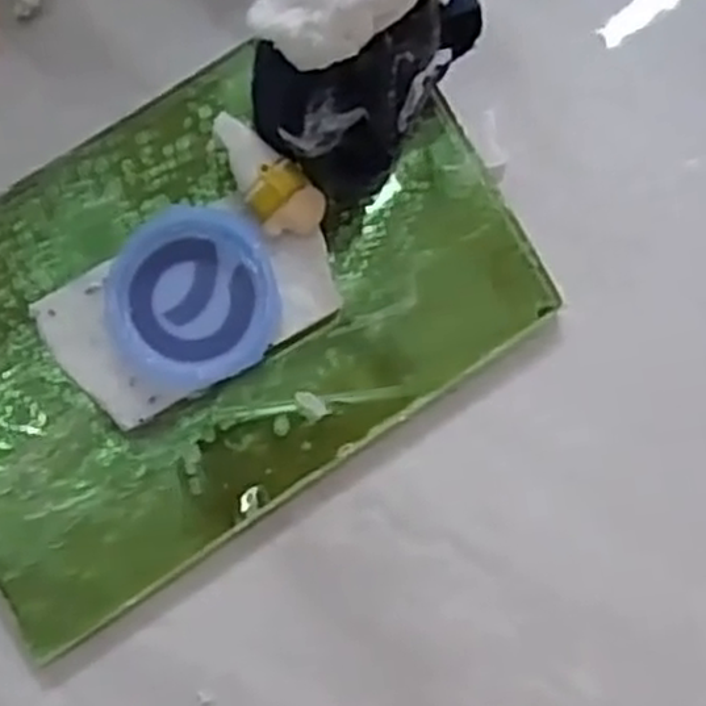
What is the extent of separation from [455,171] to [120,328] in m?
0.06

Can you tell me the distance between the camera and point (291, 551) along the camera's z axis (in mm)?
149

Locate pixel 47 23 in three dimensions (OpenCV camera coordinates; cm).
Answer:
(-5.2, -5.5, 15.7)

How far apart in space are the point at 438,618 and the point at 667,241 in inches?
2.84

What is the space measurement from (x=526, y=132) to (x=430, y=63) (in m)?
0.03

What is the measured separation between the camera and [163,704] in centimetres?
14.3

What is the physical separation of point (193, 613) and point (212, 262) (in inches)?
2.22

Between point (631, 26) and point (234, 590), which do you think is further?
point (631, 26)

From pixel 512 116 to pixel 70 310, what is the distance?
8.0 centimetres

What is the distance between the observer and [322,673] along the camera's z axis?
0.15 m

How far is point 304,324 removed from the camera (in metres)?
0.15

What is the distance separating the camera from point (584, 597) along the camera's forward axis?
0.504 feet

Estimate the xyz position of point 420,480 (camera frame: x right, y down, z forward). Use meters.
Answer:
(0.010, 0.021, 0.154)

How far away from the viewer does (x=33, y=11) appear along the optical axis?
155 mm

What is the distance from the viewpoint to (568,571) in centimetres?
15.4

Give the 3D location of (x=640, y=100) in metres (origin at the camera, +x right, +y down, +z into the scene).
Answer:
(0.046, -0.041, 0.167)

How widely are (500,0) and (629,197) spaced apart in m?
0.04

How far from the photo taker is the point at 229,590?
146 millimetres

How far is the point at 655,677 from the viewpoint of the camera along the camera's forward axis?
15.2cm
